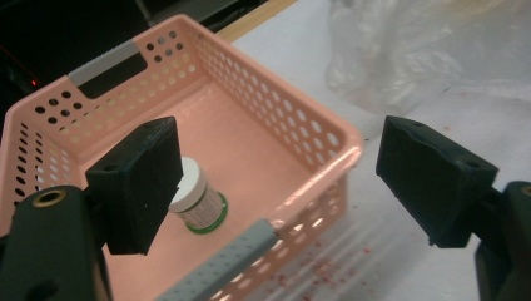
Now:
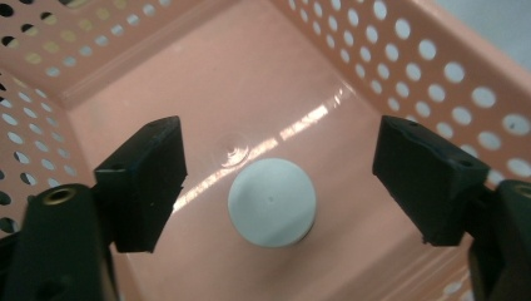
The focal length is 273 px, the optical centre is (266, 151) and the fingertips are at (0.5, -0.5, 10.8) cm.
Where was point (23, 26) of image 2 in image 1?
[61, 111]
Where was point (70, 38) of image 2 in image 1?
[89, 118]
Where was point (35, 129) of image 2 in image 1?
[54, 177]
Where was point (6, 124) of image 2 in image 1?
[37, 172]
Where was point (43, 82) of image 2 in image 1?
[67, 146]
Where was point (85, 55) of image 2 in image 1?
[97, 129]
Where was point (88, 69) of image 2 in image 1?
[98, 138]
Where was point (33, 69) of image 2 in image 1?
[63, 138]
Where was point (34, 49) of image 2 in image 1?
[66, 125]
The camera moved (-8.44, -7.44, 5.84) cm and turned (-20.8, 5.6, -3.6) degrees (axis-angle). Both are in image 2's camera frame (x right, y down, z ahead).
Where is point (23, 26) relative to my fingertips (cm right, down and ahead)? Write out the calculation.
In image 1: (61, 111)
Lens distortion: small
Corrected for the turn = (61, 111) rotated by (20.8, -5.6, 3.6) degrees = (-14, -29)
Parallax in y = -29 − 26 = -55 px
Pixels from centre = -29 − 151 = -180 px
Depth = (focal length × move down − pixels from centre × move ahead) ÷ parallax = (273 × (-7.44) − (-180) × 5.84) ÷ (-55) = (-2031.12 − (-1051.2)) ÷ (-55) = -979.92 ÷ (-55) = 17.8 cm
Right of the camera ≈ -16.0 cm
Down from the camera ≈ -8.2 cm
Offset = (right, down, depth) − fingertips = (-16.0, -8.2, 17.8) − (0.5, -0.5, 10.8) = (-16.5, -7.7, 7.0) cm
Would the fingertips close on that exact spot? no
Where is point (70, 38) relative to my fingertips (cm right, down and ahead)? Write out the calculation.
In image 1: (89, 118)
Lens distortion: small
Corrected for the turn = (89, 118) rotated by (20.8, -5.6, 3.6) degrees = (26, -15)
Parallax in y = -15 − 38 = -53 px
Pixels from centre = -15 − 151 = -166 px
Depth = (focal length × move down − pixels from centre × move ahead) ÷ parallax = (273 × (-7.44) − (-166) × 5.84) ÷ (-53) = (-2031.12 − (-969.44)) ÷ (-53) = -1061.68 ÷ (-53) = 20.0 cm
Right of the camera ≈ -14.5 cm
Down from the camera ≈ -8.4 cm
Offset = (right, down, depth) − fingertips = (-14.5, -8.4, 20.0) − (0.5, -0.5, 10.8) = (-15.0, -7.9, 9.2) cm
Would the fingertips close on that exact spot? no
